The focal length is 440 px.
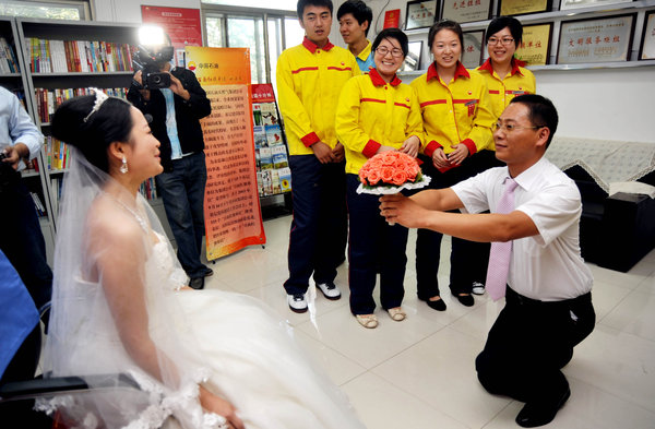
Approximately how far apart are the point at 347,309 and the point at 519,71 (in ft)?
6.01

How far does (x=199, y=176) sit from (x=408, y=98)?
61.3 inches

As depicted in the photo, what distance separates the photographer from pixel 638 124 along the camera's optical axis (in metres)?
3.53

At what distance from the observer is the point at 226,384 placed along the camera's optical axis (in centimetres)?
115

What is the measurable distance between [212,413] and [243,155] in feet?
8.59

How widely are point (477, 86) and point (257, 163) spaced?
223 centimetres

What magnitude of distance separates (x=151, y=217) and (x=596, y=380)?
6.78 feet

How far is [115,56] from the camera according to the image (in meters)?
3.29

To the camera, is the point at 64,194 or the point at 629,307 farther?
the point at 629,307

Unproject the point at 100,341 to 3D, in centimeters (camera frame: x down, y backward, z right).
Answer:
(33, -113, -59)

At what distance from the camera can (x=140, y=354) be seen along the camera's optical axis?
112 centimetres

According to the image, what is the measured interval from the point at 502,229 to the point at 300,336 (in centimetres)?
134

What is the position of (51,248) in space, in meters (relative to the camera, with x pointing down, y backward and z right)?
(0.24, -3.13, -1.97)

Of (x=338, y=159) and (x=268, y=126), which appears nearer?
(x=338, y=159)

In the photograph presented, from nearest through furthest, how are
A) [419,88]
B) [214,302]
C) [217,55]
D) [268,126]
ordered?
[214,302], [419,88], [217,55], [268,126]

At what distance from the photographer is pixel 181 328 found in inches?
49.2

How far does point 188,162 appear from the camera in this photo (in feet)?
9.80

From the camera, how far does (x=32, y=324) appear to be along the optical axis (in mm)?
1181

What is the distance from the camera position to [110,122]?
3.93 ft

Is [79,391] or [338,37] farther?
[338,37]

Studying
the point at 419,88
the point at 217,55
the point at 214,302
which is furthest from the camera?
the point at 217,55

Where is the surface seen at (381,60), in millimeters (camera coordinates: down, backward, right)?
(-819, -2330, 287)

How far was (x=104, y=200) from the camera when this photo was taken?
1187mm
